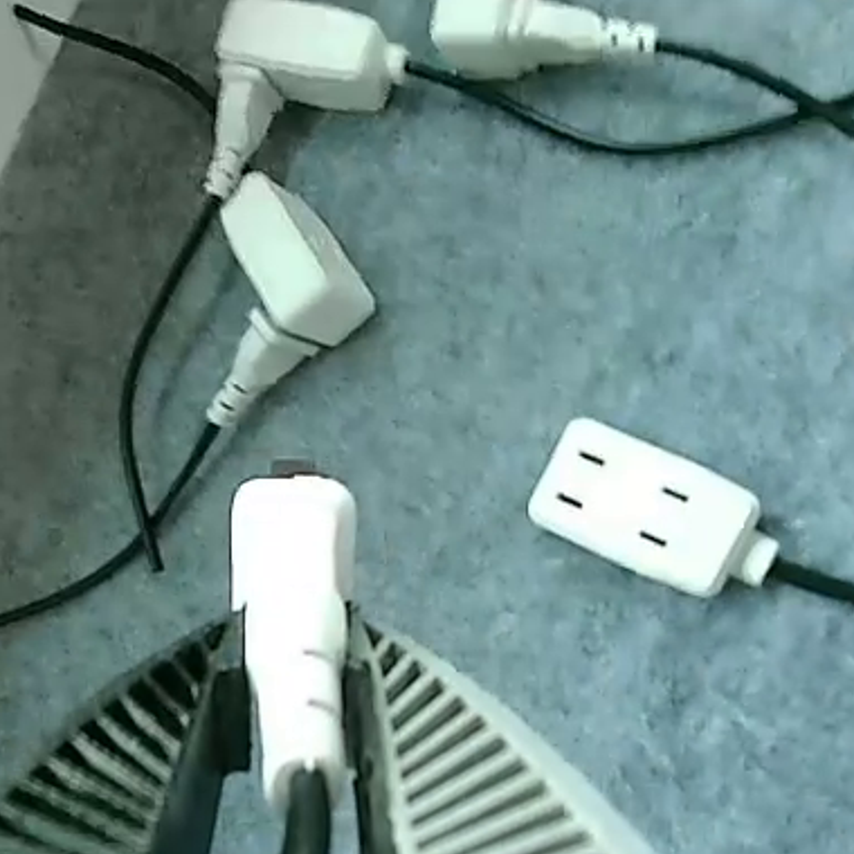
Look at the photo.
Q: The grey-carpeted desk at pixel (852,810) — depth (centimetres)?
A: 23.7 centimetres
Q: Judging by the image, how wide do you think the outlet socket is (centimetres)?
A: 3.0 centimetres
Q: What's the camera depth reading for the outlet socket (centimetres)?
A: 24.5 centimetres
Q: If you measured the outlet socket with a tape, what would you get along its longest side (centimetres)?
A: 5.7 centimetres
